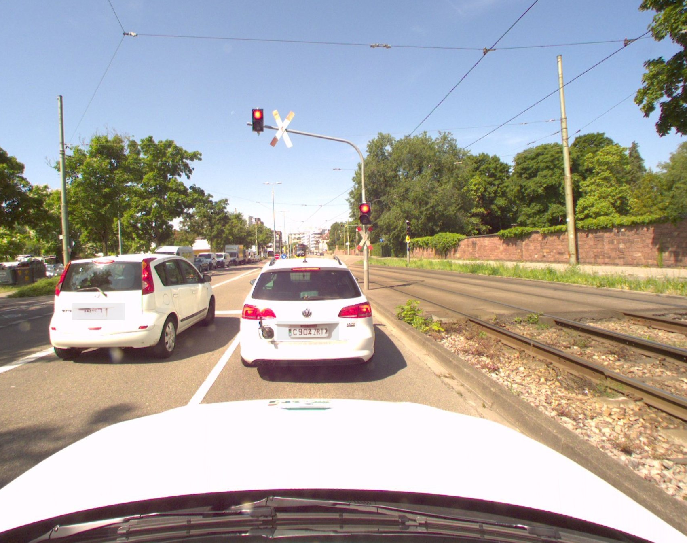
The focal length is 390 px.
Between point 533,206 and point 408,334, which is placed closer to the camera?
point 408,334

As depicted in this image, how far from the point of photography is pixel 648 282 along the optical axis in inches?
453

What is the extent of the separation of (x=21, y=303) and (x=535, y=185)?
8367 cm

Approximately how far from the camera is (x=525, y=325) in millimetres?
8154

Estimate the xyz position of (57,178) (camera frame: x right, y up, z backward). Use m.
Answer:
(-17.43, 5.57, -21.58)

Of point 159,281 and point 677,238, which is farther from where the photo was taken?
point 677,238

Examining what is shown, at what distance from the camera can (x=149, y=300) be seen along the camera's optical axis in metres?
5.23

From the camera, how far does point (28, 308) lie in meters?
12.2

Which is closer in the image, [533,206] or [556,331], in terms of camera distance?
[556,331]

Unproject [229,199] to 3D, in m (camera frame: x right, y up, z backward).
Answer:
(-16.89, 10.34, -55.09)

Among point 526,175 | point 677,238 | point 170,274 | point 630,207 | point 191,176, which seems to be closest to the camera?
point 170,274

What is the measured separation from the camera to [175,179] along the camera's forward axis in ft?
112

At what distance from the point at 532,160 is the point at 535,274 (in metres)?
74.3

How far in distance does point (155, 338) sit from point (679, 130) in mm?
17427

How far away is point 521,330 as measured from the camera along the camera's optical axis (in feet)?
25.0

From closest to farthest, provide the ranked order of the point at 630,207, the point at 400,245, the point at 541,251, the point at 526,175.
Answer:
the point at 541,251
the point at 400,245
the point at 630,207
the point at 526,175

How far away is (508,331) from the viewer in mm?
6715

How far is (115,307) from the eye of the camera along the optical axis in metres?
5.15

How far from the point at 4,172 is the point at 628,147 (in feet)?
283

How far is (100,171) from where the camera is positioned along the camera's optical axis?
21.3 meters

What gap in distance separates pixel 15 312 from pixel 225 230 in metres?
43.1

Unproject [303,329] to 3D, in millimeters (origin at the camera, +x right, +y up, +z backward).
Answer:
(-513, -687, -4723)

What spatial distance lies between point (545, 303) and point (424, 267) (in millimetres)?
17079
